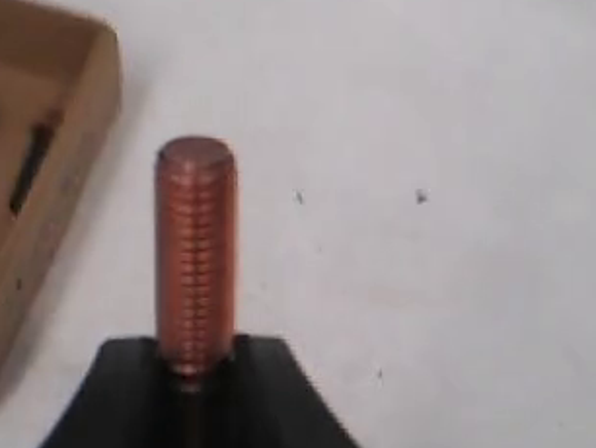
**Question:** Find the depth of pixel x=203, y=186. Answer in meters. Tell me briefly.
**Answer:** Pixel x=203, y=186 appears at a camera distance of 0.097 meters.

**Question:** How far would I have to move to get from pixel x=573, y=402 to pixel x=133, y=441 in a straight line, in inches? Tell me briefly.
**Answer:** Straight-line distance, pixel x=573, y=402 to pixel x=133, y=441: 12.9 inches.

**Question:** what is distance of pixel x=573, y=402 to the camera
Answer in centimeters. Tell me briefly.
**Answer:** In this image, the depth of pixel x=573, y=402 is roughly 39.2 centimeters.

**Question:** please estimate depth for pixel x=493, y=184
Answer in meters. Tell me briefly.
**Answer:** The depth of pixel x=493, y=184 is 0.432 meters.

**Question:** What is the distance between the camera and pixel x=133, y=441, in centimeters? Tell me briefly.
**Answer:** From the viewpoint of this photo, pixel x=133, y=441 is 9.1 centimeters away.

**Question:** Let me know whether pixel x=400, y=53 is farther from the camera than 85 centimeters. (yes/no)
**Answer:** no

